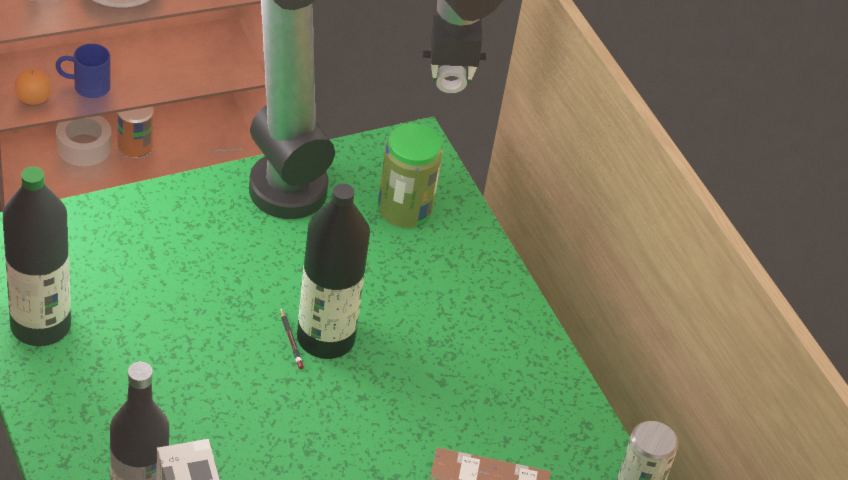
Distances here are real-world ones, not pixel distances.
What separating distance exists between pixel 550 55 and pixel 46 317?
905 mm

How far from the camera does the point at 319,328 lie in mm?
2706

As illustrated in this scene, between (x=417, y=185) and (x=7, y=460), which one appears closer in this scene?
(x=417, y=185)

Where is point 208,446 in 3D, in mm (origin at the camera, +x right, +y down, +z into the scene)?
(-273, 261, 2360)

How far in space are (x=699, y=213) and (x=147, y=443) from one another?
0.851 metres

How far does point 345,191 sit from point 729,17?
2151mm

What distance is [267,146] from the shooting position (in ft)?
9.403

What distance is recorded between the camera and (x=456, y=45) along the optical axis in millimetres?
2902

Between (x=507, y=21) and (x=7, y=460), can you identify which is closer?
(x=7, y=460)

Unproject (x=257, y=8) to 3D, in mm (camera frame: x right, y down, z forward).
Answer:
(-336, -467, 3764)

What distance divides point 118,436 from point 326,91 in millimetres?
1863

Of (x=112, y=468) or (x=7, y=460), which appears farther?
(x=7, y=460)

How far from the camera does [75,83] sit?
3700mm

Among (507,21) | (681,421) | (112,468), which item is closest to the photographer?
(112,468)

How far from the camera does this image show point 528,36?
3.047 metres

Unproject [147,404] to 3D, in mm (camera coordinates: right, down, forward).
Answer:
(-348, 207, 2350)

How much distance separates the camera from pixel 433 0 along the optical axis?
439.6cm

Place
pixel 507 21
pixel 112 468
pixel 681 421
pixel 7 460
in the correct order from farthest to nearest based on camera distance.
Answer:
pixel 507 21 > pixel 7 460 > pixel 681 421 > pixel 112 468

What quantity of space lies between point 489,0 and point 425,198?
0.327 m

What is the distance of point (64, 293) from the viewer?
8.726ft

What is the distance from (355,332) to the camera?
2.754 m

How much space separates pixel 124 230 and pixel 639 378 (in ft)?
2.759

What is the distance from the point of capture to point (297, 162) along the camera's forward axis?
285.1 centimetres
